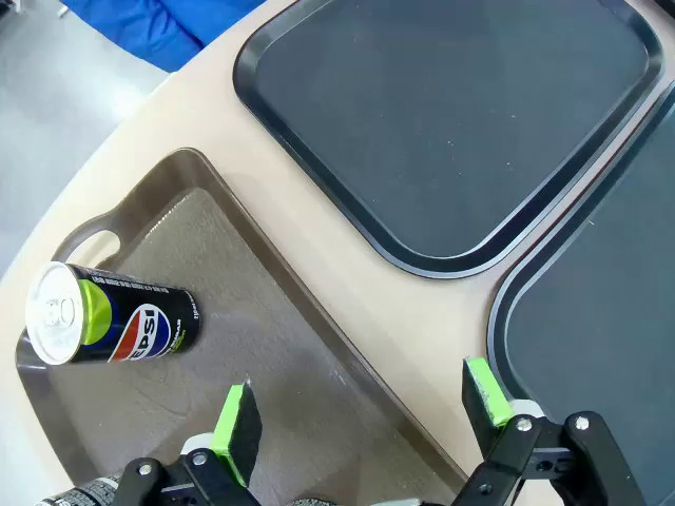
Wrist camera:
(1) Please give distance of the surface at (x=314, y=177) from the surface at (x=668, y=246). [cm] Roughly is fine. Leave out the unit.
Solution: 28
(2) delta depth the surface at (x=399, y=24) vs the surface at (x=668, y=246), in cm? Roughly is fine. Leave out the unit.
Solution: 6
(3) Looking at this photo, what's the depth of the surface at (x=497, y=141), in cm? Roughly is fine. Leave out the unit.
Solution: 25
(4) Kindly provide the distance between the surface at (x=355, y=15) and the surface at (x=139, y=299). [cm] Roughly is fine. Leave out the unit.
Solution: 28
